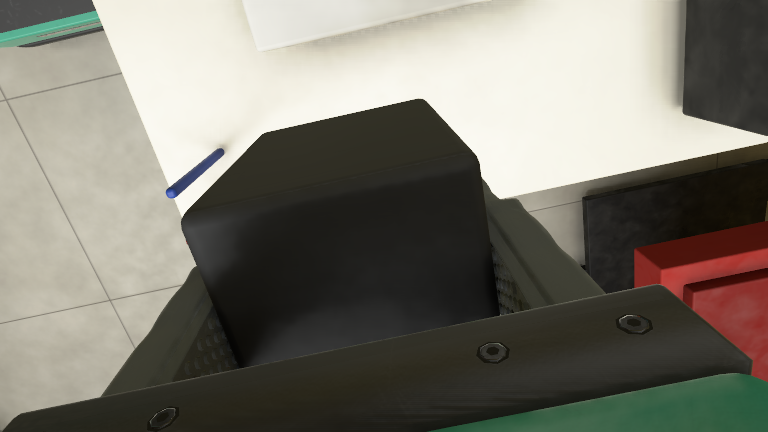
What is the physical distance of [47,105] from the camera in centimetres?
114.8

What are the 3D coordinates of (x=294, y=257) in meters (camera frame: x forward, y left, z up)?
(0.114, 0.022, -0.010)

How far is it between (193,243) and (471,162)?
7.0 centimetres

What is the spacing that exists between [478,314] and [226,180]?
80 mm

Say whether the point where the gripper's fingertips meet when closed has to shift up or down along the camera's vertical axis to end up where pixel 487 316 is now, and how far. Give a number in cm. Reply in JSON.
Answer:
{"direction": "down", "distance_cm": 2.5}

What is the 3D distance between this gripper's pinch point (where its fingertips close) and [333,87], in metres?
0.284

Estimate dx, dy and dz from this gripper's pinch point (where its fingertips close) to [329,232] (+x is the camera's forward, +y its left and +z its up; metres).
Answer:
(-0.074, 0.004, -0.002)

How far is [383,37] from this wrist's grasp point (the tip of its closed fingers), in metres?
0.291

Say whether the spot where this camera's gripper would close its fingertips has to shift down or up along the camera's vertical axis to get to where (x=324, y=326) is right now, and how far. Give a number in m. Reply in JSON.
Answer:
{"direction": "down", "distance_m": 0.027}

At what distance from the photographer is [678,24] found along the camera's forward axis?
1.410 ft

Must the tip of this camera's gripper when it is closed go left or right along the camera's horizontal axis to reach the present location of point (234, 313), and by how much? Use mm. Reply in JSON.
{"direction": "left", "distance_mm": 30}

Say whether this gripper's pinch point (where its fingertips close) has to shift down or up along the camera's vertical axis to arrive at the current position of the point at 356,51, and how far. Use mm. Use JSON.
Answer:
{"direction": "up", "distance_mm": 156}

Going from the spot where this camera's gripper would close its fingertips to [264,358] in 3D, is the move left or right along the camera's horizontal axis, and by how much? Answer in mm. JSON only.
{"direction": "left", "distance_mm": 24}

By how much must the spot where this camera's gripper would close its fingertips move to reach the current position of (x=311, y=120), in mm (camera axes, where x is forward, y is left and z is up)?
(263, 62, 96)

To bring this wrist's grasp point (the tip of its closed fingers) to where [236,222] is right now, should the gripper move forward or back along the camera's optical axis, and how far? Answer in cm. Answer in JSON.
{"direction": "back", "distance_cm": 7.6}

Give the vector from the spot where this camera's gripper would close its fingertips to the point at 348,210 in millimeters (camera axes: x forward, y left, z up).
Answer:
(-76, -1, 4)

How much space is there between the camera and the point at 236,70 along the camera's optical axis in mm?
428

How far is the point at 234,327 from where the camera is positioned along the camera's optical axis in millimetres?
121

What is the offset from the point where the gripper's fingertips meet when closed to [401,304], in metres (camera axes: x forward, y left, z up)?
(-0.065, -0.014, -0.021)

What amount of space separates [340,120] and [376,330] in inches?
3.71
